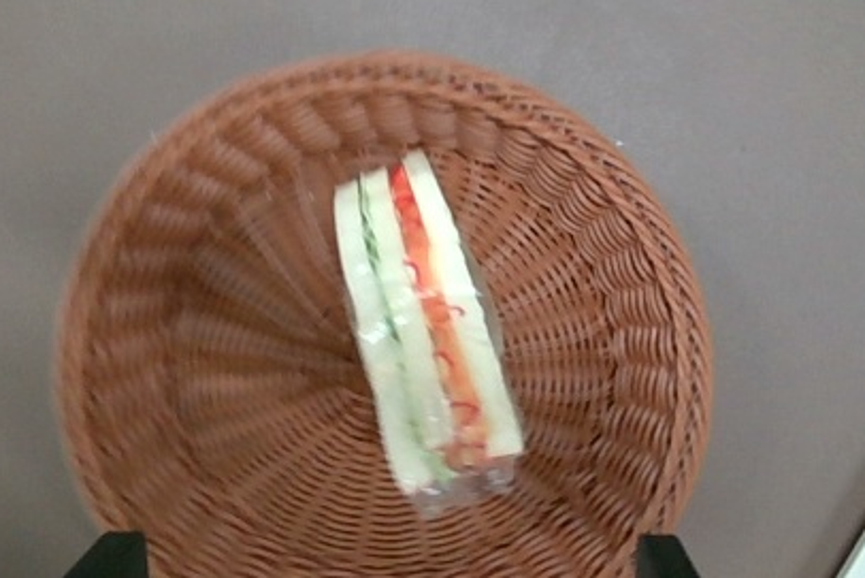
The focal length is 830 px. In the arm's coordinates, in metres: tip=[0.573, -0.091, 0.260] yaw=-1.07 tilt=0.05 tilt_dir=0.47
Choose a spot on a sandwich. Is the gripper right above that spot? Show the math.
Sandwich: at (422, 327)
Where the gripper would land: (423, 382)
Error right in the image ≈ -0.001 m
Error up in the image ≈ 0.017 m
Image right, in the arm's axes = (cos(yaw), sin(yaw)) = (cos(-1.07), sin(-1.07)) = (0.480, -0.877)
Image up, in the arm's axes = (-sin(yaw), cos(yaw)) = (0.877, 0.480)
Move = error right × image right + error up × image up = -0.001 × (0.480, -0.877) + 0.017 × (0.877, 0.480) = (0.014, 0.009) m
Goal = tip + move = (0.573, -0.091) + (0.014, 0.009) = (0.587, -0.082) m
Length of the move = √(0.014² + 0.009²) = 0.017 m
Lined up (within 0.02 m)? 0.017 < 0.02, so yes
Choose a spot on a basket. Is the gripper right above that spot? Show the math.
Basket: at (199, 399)
Where the gripper would land: (423, 382)
Error right in the image ≈ -0.116 m
Error up in the image ≈ -0.032 m
Image right, in the arm's axes = (cos(yaw), sin(yaw)) = (cos(-1.07), sin(-1.07)) = (0.480, -0.877)
Image up, in the arm's axes = (-sin(yaw), cos(yaw)) = (0.877, 0.480)
Move = error right × image right + error up × image up = -0.116 × (0.480, -0.877) + (-0.032) × (0.877, 0.480) = (-0.084, 0.086) m
Goal = tip + move = (0.573, -0.091) + (-0.084, 0.086) = (0.489, -0.005) m
Length of the move = √((-0.084)² + 0.086²) = 0.120 m
Lined up (within 0.02 m)? 0.120 ≥ 0.02, so no
